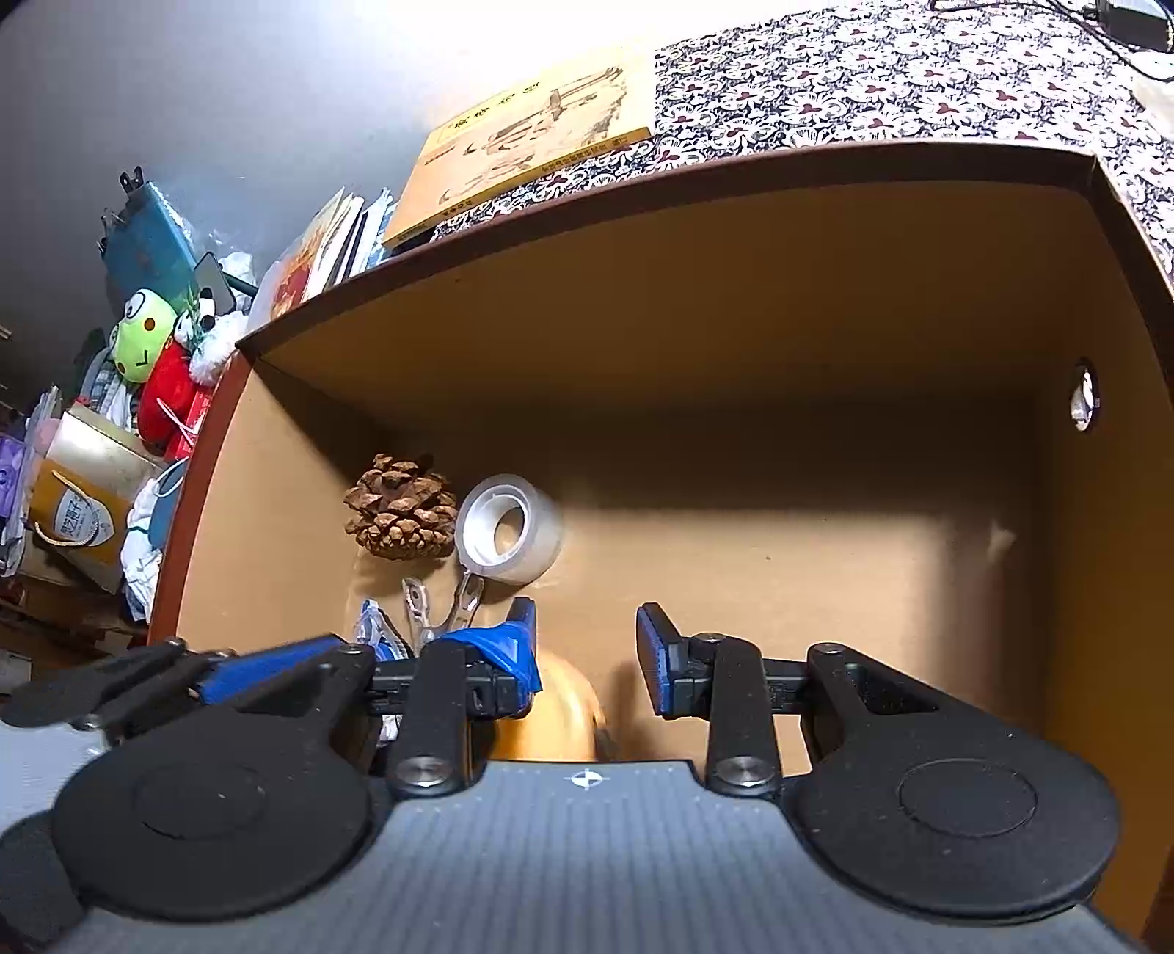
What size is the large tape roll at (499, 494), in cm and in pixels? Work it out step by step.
True size ≈ 4.0 cm
Edges: (497, 580), (522, 478)
Size in pixels = √((522 - 497)² + (580 - 478)²) = 105 px
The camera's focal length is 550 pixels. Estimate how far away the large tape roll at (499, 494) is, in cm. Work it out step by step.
Depth = focal length · true size / size in pixels = 550 · 4.0 / 105 = 21.0 cm
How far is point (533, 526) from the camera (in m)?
0.203
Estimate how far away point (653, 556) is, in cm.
19.3
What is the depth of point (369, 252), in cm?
45.4
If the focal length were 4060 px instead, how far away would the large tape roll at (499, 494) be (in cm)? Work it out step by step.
Depth = focal length · true size / size in pixels = 4060 · 4.0 / 105 = 154.7 cm
